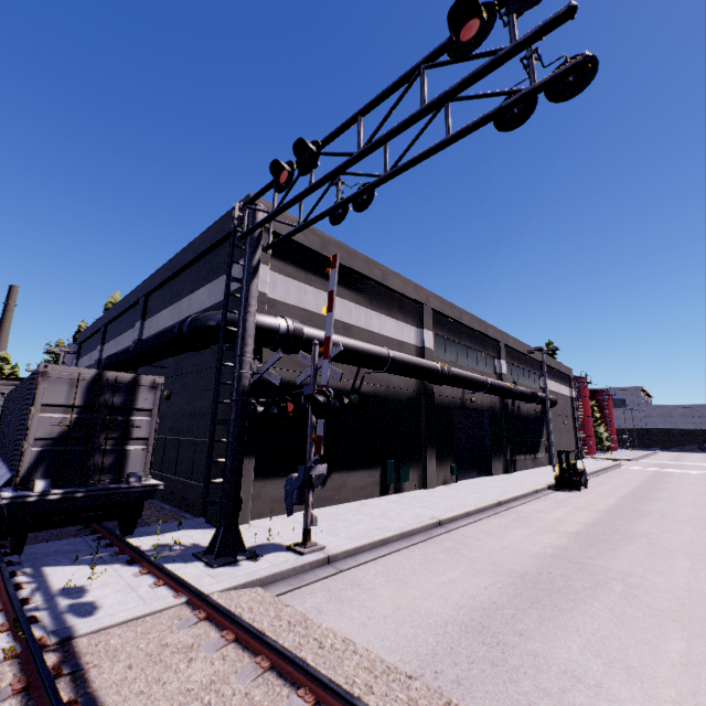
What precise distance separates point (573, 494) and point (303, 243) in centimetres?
1891

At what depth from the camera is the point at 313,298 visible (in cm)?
1430

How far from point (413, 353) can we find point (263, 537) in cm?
1219

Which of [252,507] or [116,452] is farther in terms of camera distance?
[252,507]

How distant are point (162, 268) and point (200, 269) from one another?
14.3ft

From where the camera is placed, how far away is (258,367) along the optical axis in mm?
9414

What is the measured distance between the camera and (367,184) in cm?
727

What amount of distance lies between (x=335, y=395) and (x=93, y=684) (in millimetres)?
6252

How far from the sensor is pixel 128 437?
872 cm

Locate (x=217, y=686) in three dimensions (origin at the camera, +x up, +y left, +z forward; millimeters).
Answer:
(-3874, 1569, 4098)

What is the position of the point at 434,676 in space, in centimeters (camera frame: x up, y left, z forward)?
(-423, -106, 461)

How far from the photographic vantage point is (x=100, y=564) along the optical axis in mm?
7387

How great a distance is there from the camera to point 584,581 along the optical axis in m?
7.71

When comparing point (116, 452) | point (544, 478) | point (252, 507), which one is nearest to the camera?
point (116, 452)

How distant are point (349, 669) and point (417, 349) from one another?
52.2ft

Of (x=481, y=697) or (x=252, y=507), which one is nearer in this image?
(x=481, y=697)

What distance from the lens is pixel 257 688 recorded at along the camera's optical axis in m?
4.08

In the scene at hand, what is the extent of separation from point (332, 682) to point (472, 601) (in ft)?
12.8

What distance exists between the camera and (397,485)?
16609 mm

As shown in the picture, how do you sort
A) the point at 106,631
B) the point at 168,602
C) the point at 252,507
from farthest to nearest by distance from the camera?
the point at 252,507 → the point at 168,602 → the point at 106,631

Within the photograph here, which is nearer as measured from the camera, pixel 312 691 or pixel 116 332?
pixel 312 691

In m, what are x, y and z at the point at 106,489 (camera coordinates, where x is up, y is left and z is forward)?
(-3.03, 5.49, 7.86)

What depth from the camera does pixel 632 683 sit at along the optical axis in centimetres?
457
